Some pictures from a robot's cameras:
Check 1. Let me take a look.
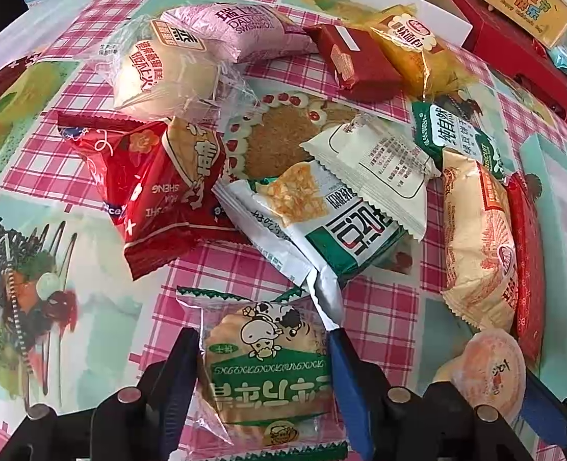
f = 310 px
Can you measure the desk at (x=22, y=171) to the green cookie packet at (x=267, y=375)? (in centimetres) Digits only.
17.8
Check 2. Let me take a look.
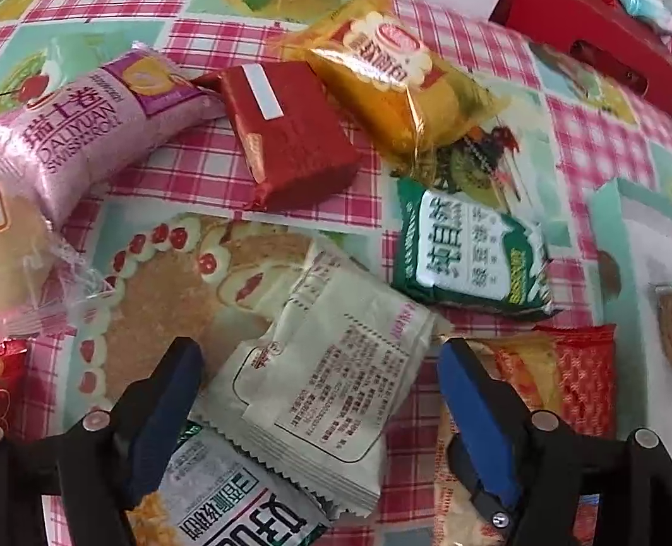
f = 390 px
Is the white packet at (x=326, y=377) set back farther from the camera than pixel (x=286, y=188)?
Nope.
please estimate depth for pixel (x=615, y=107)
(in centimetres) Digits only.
24.5
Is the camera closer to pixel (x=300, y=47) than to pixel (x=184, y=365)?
Nope.
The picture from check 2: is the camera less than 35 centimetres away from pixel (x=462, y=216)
Yep.
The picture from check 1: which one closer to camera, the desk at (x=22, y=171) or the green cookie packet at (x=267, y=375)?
green cookie packet
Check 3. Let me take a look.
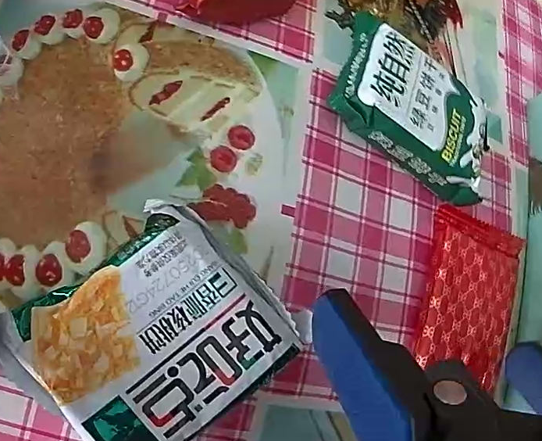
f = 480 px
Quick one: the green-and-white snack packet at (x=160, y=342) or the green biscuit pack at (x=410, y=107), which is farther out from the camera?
green biscuit pack
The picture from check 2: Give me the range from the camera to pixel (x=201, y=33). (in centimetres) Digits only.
18.1
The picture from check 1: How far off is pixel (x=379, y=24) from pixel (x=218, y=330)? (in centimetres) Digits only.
24.6
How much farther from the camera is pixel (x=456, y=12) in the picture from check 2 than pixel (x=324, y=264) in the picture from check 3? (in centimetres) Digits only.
6.8
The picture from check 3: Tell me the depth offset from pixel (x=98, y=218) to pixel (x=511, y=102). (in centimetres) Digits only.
10.3
